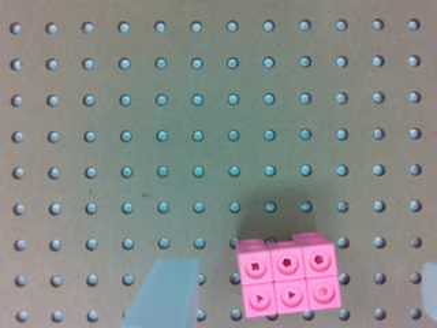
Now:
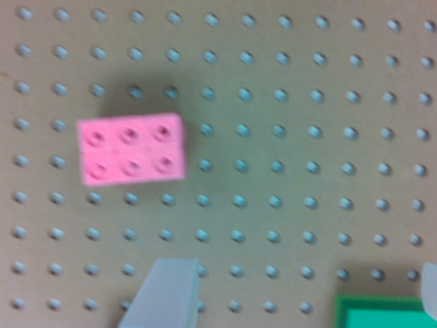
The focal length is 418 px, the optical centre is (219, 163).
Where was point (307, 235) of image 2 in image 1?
out of view
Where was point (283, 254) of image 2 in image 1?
out of view
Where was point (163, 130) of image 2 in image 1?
[319, 259]
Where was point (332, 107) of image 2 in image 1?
out of view
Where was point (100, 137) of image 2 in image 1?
[258, 268]
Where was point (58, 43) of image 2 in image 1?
[195, 163]
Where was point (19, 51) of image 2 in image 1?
[160, 172]
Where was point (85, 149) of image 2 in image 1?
[244, 280]
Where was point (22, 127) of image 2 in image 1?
[165, 246]
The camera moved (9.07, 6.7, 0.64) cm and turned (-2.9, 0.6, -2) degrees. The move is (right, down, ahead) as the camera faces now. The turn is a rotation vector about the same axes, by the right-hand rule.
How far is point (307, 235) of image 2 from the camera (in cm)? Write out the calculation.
Same point in image 1: out of view, so can't triangulate
Depth ≈ 29.8 cm
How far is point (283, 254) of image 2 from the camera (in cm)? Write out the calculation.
Same point in image 1: out of view, so can't triangulate
Depth ≈ 29.8 cm
